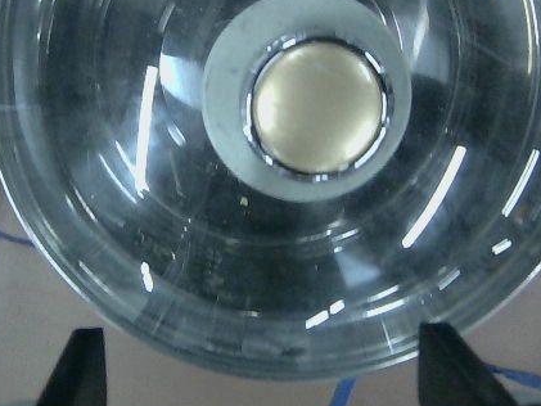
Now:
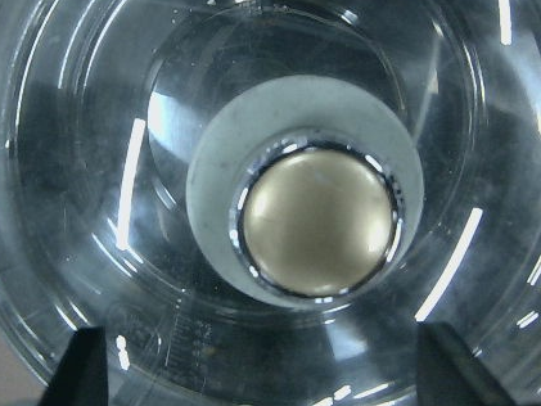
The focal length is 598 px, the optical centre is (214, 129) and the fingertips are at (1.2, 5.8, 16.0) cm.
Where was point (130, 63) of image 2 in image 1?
[144, 6]
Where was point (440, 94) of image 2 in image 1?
[431, 38]
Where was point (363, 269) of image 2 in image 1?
[357, 146]
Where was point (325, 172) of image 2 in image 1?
[323, 61]
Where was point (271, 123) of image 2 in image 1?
[276, 30]
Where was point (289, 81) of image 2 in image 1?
out of view
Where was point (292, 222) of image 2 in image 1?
[295, 106]
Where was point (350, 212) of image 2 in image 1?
[345, 95]
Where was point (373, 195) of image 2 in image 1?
[365, 81]
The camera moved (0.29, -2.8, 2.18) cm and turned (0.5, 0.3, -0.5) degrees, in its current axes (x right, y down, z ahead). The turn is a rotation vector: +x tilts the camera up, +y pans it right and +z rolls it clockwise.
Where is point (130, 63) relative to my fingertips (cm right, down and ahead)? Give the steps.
In image 1: (144, 6)
Lens distortion: small
Without the rotation = (144, 6) rotated by (-0.5, -0.3, 0.5) degrees = (142, 11)
Shift in y = 11 − 63 = -52 px
Pixels from centre = 11 − 129 = -118 px
Depth = (focal length × move down − pixels from centre × move ahead) / shift = (598 × (-2.8) − (-118) × 2.18) / (-52) = (-1674.4 − (-257.24)) / (-52) = -1417.16 / (-52) = 27.3 cm
Right of the camera = (x − centre x) × depth / focal length = (130 − 214) × 27.3 / 598 = -3.8 cm
Down from the camera = (y − centre y) × depth / focal length = (63 − 129) × 27.3 / 598 = -3.0 cm
From the fingertips = (right, down, depth) − fingertips = (-3.8, -3.0, 27.3) − (1.2, 5.8, 16.0) = (-5.0, -8.8, 11.3) cm
Between the fingers? no
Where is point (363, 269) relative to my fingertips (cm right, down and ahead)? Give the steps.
In image 1: (357, 146)
Lens distortion: small
Without the rotation = (357, 146) rotated by (-0.5, -0.3, 0.5) degrees = (354, 152)
Shift in y = 152 − 269 = -117 px
Pixels from centre = 152 − 129 = 23 px
Depth = (focal length × move down − pixels from centre × move ahead) / shift = (598 × (-2.8) − 23 × 2.18) / (-117) = (-1674.4 − 50.14) / (-117) = -1724.54 / (-117) = 14.7 cm
Right of the camera = (x − centre x) × depth / focal length = (363 − 214) × 14.7 / 598 = 3.7 cm
Down from the camera = (y − centre y) × depth / focal length = (269 − 129) × 14.7 / 598 = 3.4 cm
From the fingertips = (right, down, depth) − fingertips = (3.7, 3.4, 14.7) − (1.2, 5.8, 16.0) = (2.5, -2.4, -1.3) cm
Between the fingers? no
